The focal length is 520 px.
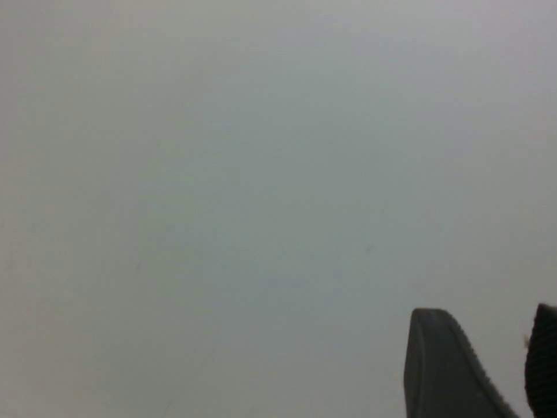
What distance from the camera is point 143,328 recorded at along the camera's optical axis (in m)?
0.581

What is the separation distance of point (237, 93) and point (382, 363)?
1.257 feet

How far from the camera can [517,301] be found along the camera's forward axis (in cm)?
66.9

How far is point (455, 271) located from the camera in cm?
63.5

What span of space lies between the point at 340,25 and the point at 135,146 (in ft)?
0.779

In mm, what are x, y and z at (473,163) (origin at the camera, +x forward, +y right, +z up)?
(592, 221, 52)

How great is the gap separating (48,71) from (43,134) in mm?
58

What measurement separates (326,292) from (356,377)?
0.133m

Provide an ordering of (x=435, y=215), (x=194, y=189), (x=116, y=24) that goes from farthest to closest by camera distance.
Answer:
1. (x=435, y=215)
2. (x=194, y=189)
3. (x=116, y=24)

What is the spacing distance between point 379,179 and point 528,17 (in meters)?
0.231

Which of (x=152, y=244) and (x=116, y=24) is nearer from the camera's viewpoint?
(x=116, y=24)

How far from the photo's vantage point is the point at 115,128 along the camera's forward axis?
0.511m

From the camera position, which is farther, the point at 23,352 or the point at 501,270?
the point at 501,270

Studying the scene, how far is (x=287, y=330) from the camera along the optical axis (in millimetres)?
619

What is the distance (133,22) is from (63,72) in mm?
79

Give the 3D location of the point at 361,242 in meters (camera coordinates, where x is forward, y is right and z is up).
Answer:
(0.597, 0.095, -0.039)

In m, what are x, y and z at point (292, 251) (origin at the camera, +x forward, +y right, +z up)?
(0.584, 0.016, -0.047)

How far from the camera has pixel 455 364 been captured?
0.300 feet

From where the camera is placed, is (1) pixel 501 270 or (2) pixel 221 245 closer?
(2) pixel 221 245

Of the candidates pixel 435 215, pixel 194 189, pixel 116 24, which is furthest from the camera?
pixel 435 215

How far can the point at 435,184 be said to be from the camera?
0.591 meters

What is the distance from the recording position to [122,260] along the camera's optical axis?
0.550m

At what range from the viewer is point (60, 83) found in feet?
1.609
